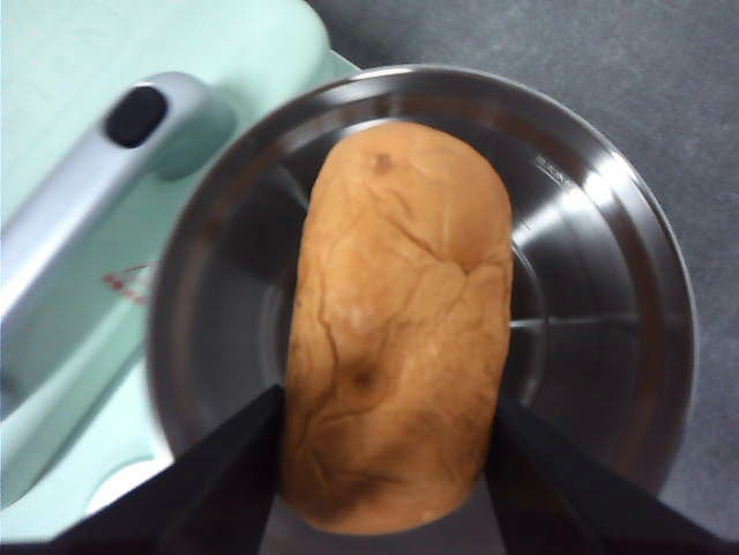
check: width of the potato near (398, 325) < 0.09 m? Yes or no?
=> yes
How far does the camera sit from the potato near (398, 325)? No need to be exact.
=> In camera coordinates, the potato near (398, 325) has a depth of 10 cm.
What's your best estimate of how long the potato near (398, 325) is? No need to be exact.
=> The object referred to as the potato near (398, 325) is roughly 8 cm long.
